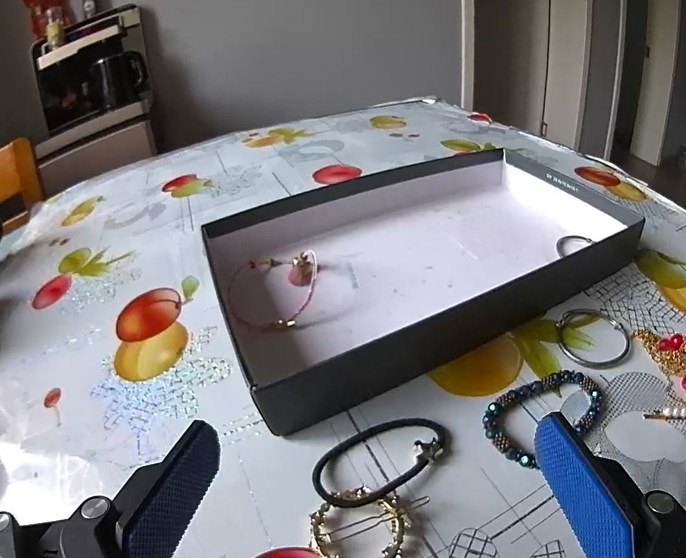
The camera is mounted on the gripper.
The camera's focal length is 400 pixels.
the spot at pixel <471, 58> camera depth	152.0 cm
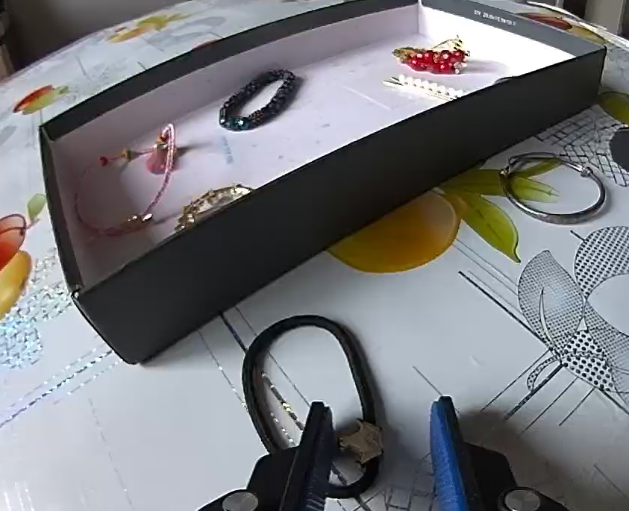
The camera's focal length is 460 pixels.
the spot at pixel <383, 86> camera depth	26.7 cm
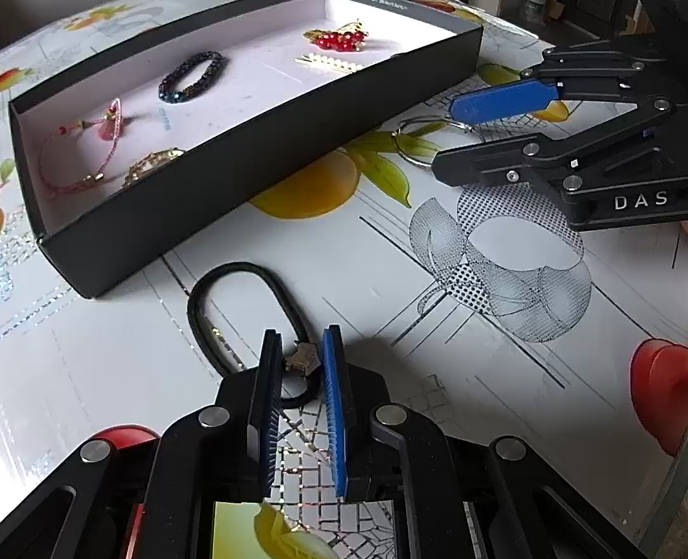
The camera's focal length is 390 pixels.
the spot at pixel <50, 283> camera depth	13.9 cm
